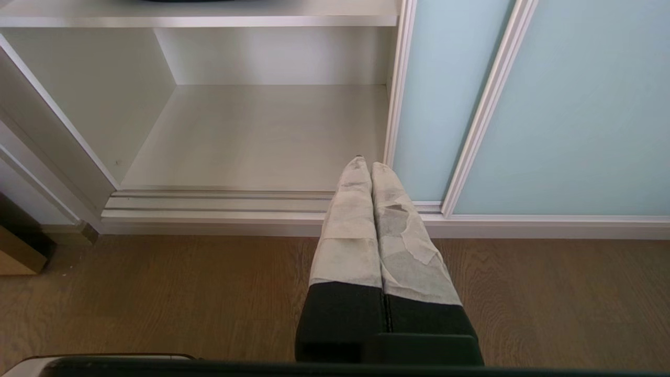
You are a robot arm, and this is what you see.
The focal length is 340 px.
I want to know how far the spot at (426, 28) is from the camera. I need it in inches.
19.9
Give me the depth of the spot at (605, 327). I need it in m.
0.749
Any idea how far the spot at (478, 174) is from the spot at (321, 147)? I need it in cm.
43.7
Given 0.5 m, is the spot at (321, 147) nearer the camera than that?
No
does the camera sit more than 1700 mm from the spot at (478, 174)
No
